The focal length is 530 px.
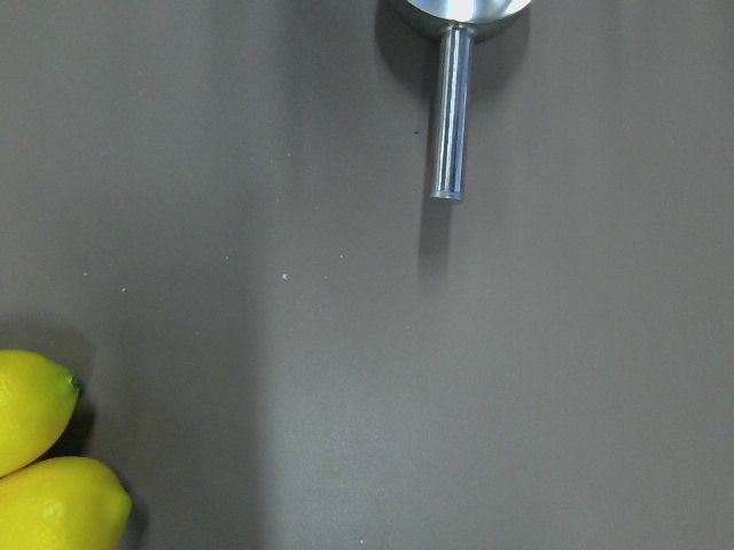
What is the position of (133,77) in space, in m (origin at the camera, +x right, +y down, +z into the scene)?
(-0.142, -0.118, 0.320)

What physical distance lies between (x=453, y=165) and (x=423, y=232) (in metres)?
0.062

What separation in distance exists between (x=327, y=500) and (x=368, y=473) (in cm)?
3.1

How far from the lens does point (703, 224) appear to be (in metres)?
0.340

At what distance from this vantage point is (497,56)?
1.082ft

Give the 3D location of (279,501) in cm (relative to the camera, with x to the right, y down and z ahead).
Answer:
(-5.6, 14.4, 33.4)

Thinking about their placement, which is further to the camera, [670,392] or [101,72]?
[670,392]

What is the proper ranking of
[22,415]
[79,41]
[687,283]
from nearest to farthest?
1. [22,415]
2. [79,41]
3. [687,283]

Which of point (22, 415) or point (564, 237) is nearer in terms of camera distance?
point (22, 415)

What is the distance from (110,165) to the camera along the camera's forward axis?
32.1 centimetres

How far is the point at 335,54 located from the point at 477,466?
0.274 metres

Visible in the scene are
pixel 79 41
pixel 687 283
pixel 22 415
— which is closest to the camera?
pixel 22 415

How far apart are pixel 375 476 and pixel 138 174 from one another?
0.780 ft

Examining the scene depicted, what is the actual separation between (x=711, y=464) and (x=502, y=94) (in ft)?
0.909

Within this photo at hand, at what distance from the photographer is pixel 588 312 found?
1.111 feet

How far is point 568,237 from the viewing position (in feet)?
1.103

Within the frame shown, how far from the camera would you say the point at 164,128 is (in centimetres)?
32.2

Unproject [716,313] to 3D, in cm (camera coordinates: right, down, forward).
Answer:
(22.5, 2.6, 34.3)

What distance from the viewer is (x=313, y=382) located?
0.332 metres

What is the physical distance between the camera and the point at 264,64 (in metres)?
0.323

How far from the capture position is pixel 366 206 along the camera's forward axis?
0.329 meters

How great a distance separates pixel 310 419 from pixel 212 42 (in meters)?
0.239
